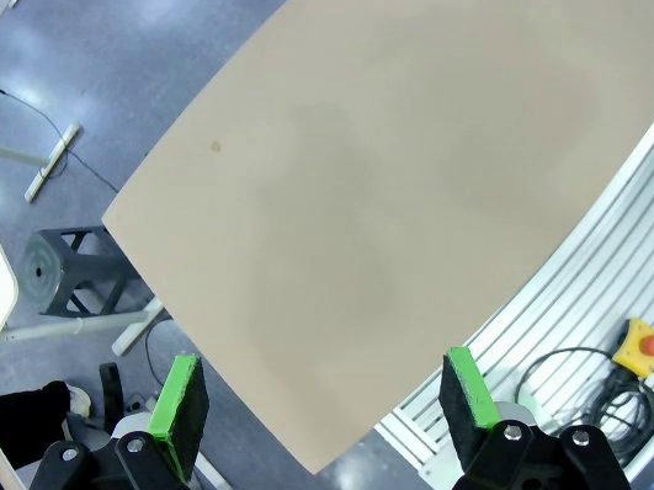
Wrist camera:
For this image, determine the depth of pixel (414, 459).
about 73.9 cm
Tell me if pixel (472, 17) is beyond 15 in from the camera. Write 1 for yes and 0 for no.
1
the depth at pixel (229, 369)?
about 68.9 cm
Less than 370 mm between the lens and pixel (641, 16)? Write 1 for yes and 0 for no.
0
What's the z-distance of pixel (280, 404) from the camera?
about 66.5 cm
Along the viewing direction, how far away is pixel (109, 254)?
about 178.8 cm
